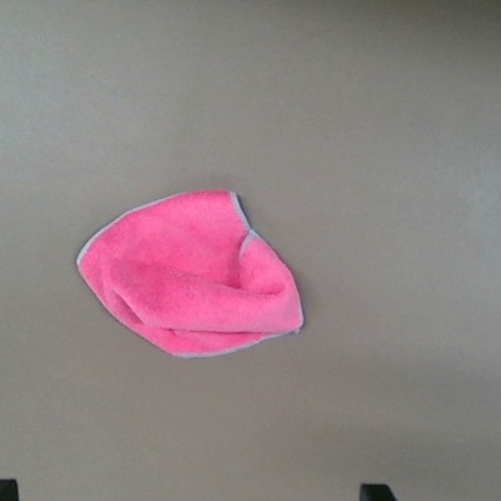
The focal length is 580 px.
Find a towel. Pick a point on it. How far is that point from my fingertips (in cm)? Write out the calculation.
Where the fingertips would meet: pixel (194, 495), depth ≈ 16.4 cm
Towel: pixel (180, 268), depth ≈ 55.6 cm
Forward = object depth - fingertip depth = 55.6 - 16.4 = 39.2 cm
Right of the fingertips ≈ -3.9 cm
Down from the fingertips ≈ -7.6 cm
Total distance = √(forward² + right² + down²) = √(39.2² + (-3.9)² + (-7.6)²) = 40.1 cm
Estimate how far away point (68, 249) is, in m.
0.557
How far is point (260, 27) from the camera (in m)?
0.529
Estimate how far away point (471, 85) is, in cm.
53.5
